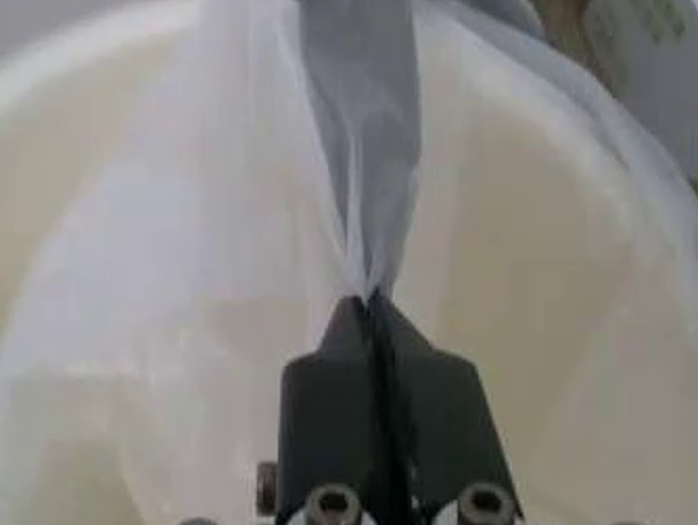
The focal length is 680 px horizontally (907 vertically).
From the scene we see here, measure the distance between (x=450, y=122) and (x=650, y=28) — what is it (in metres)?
0.393

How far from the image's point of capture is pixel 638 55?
22.16 inches

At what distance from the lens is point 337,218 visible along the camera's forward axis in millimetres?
158

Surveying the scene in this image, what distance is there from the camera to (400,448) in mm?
104

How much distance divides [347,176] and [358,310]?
0.102 feet

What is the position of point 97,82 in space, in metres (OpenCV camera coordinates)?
(-0.078, -0.041, 0.210)

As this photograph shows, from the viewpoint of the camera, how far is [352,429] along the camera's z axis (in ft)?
0.348

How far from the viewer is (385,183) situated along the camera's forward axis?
0.157 metres

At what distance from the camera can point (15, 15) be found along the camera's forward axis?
41.2 centimetres

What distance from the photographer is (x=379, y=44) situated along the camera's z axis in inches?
6.67

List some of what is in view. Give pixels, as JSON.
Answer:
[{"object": "bag", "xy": [168, 291]}]

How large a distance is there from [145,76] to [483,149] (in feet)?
0.357

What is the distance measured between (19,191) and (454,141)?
0.451 feet

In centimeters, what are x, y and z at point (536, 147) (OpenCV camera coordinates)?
(5.6, -2.6, 21.4)

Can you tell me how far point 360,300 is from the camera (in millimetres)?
144
